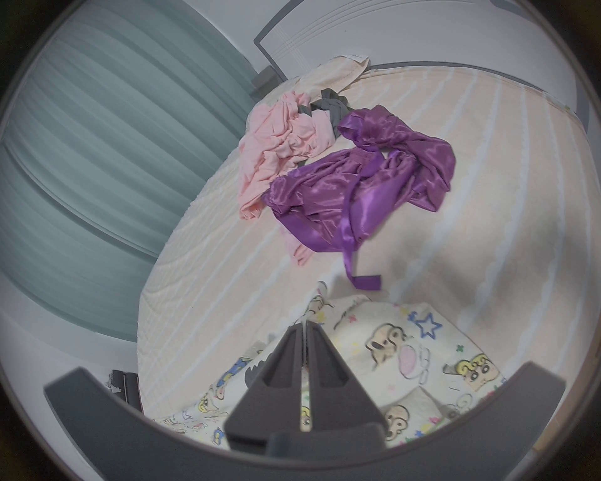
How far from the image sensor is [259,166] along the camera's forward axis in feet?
1.08

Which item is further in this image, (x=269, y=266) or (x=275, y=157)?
(x=275, y=157)

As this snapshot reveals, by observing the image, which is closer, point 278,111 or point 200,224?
point 278,111

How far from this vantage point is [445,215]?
155mm

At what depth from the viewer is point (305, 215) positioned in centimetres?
26.5

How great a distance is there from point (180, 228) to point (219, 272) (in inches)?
26.60

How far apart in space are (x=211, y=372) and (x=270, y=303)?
0.700 ft

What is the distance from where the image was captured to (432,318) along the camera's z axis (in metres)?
0.12

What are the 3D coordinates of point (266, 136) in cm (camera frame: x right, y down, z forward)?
(-7.9, -24.3, 33.3)

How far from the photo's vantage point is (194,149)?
0.98m

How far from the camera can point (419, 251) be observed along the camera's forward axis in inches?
6.28

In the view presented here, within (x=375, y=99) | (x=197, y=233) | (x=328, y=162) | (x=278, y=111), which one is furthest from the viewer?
(x=197, y=233)

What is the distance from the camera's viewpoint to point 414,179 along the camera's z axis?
0.561 feet

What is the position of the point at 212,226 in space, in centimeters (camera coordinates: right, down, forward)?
(-29.5, -4.8, 50.6)

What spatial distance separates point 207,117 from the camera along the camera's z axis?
911 millimetres

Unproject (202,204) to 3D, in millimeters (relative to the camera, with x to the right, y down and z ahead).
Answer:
(-479, -180, 715)

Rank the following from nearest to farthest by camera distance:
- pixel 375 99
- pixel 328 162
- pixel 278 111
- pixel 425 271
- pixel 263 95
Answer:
pixel 425 271 < pixel 328 162 < pixel 278 111 < pixel 375 99 < pixel 263 95

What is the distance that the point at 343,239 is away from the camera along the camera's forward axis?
0.19 m

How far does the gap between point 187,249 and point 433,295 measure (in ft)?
2.46

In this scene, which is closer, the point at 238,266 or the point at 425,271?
the point at 425,271

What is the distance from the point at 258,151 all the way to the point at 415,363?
16.44 inches

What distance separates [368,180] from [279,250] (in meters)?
0.18

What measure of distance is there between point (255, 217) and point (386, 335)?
0.34m
